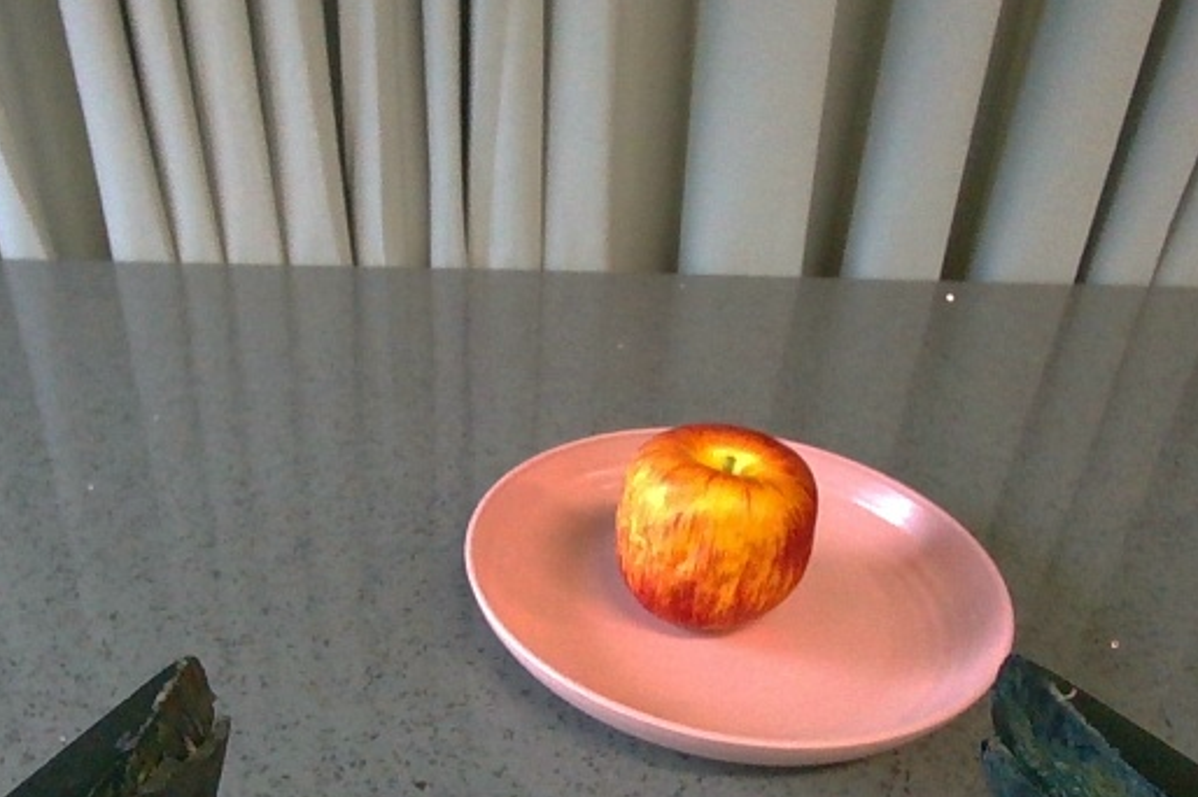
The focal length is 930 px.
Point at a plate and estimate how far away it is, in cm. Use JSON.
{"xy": [877, 649], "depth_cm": 33.0}
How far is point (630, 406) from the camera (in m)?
0.525
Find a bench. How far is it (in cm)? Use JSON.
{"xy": [108, 485], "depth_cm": 43.6}
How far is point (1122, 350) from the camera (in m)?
0.611
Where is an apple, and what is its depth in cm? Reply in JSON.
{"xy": [719, 525], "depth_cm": 30.4}
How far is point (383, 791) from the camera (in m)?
0.279
